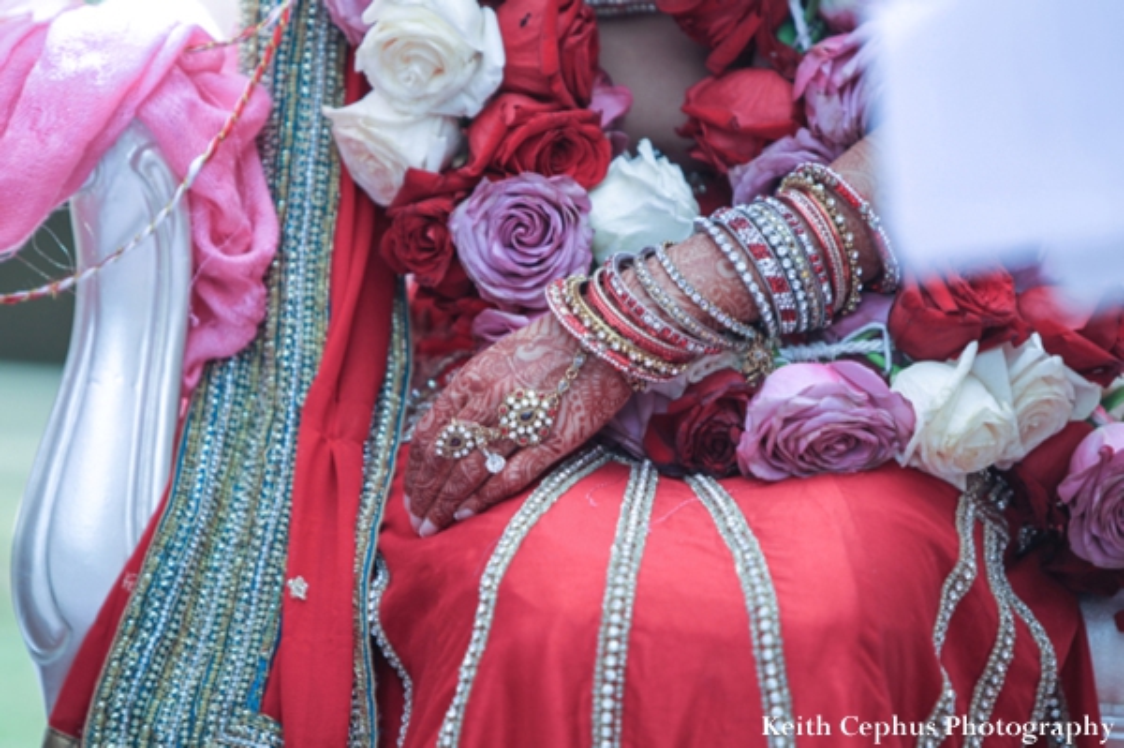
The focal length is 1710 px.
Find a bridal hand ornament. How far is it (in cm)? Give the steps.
Pixel: (504, 420)
Edge pixels: (409, 505), (585, 357)
Apparent span = sqrt((585 - 409)^2 + (505 - 357)^2) = 230 px
True span ≈ 10.9 cm
Depth = focal length * true span / apparent span = 1710 * 10.9 / 230 = 81.0 cm
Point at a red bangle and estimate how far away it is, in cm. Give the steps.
Pixel: (763, 265)
Edge pixels: (729, 209), (798, 325)
Apparent span = sqrt((798 - 729)^2 + (325 - 209)^2) = 135 px
True span ≈ 6.4 cm
Depth = focal length * true span / apparent span = 1710 * 6.4 / 135 = 81.1 cm
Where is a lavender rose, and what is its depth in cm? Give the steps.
Pixel: (823, 422)
Edge pixels: (742, 435), (911, 409)
Apparent span = sqrt((911 - 742)^2 + (435 - 409)^2) = 171 px
True span ≈ 7.8 cm
Depth = focal length * true span / apparent span = 1710 * 7.8 / 171 = 78.0 cm
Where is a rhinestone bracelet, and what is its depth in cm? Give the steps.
Pixel: (812, 263)
Edge pixels: (774, 197), (830, 323)
Apparent span = sqrt((830 - 774)^2 + (323 - 197)^2) = 138 px
True span ≈ 6.5 cm
Depth = focal length * true span / apparent span = 1710 * 6.5 / 138 = 80.5 cm
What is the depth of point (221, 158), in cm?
86.3
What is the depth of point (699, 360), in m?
0.824
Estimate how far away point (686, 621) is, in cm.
71.4
